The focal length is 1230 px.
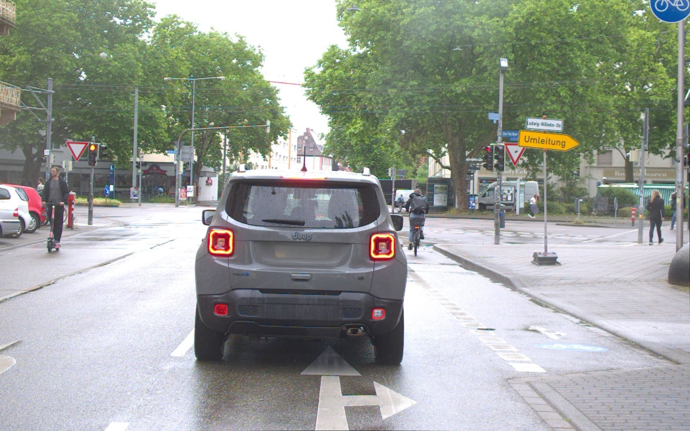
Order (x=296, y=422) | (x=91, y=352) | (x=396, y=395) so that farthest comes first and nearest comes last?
(x=91, y=352) → (x=396, y=395) → (x=296, y=422)

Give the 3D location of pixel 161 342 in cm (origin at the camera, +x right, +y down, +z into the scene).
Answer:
(-176, 127, 1196)

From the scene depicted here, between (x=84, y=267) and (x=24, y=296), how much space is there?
6.05 meters

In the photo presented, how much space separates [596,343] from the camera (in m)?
13.2

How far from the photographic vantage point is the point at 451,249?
32.9m

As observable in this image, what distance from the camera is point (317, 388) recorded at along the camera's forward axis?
9.62 metres

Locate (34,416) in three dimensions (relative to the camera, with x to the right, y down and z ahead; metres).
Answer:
(-2.05, 1.36, 8.17)

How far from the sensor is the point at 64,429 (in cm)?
767

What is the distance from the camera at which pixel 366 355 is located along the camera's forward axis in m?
10.8

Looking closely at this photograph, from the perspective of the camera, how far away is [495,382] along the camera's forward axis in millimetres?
9935

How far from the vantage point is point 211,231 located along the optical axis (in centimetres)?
1004

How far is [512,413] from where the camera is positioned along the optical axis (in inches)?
338

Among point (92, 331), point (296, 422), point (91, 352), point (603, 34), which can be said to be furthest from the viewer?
point (603, 34)

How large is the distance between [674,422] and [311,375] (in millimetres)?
3013

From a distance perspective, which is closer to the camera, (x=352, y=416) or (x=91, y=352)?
(x=352, y=416)

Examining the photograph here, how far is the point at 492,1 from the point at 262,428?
73.9 metres

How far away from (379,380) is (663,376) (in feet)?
8.50

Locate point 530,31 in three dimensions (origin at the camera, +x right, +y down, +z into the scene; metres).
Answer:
(11.80, -11.20, 77.25)

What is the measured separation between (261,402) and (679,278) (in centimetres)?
1340

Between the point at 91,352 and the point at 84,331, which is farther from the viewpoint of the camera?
the point at 84,331

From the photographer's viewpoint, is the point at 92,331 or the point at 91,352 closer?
the point at 91,352

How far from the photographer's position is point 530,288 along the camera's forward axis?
66.4 ft

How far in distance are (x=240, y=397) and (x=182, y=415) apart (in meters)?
1.30
